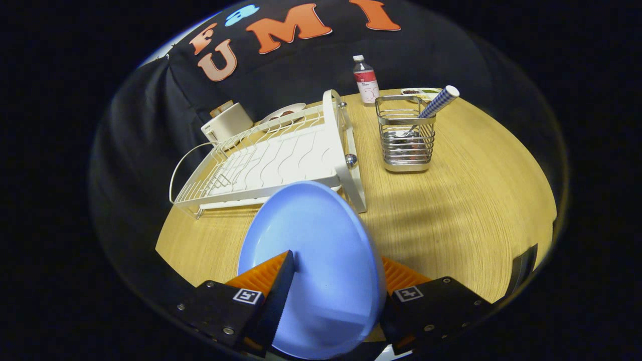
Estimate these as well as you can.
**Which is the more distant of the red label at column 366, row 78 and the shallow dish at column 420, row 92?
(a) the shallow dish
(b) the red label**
(a) the shallow dish

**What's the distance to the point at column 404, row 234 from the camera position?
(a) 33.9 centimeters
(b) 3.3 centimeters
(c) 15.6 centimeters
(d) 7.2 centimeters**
(c) 15.6 centimeters

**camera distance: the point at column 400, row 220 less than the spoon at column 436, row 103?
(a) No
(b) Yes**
(a) No

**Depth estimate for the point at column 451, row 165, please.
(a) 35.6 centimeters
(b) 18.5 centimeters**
(b) 18.5 centimeters

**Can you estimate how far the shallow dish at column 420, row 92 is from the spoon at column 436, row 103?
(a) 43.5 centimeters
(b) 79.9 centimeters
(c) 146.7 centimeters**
(a) 43.5 centimeters

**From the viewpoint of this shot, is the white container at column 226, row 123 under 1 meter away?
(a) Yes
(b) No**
(a) Yes

